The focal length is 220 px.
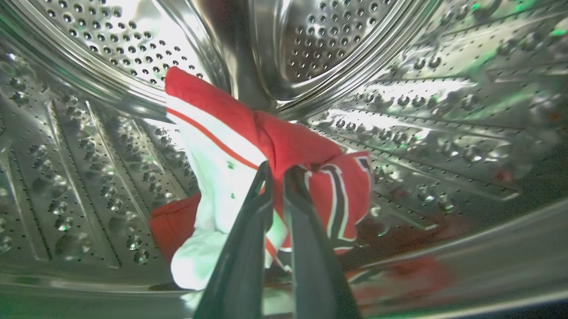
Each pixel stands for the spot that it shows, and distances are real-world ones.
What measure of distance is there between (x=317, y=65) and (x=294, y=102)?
0.069 m

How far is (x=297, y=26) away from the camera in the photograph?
28.5 centimetres

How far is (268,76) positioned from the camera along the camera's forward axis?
339 millimetres

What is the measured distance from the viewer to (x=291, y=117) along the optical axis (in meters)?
0.354

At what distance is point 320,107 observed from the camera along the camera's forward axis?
352 millimetres

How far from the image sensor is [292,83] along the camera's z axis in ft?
1.142

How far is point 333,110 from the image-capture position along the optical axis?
13.31 inches

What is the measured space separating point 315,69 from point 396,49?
0.369 feet

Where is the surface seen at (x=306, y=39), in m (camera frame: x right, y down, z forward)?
(0.034, -0.157, 0.298)

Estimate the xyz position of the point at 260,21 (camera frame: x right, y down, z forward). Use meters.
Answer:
(-0.027, -0.168, 0.274)

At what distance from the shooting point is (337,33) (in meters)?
0.295

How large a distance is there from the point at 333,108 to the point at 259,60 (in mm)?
133

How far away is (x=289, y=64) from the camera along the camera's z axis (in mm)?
324

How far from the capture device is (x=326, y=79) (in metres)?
0.339

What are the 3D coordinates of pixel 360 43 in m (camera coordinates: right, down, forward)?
(0.112, -0.157, 0.305)
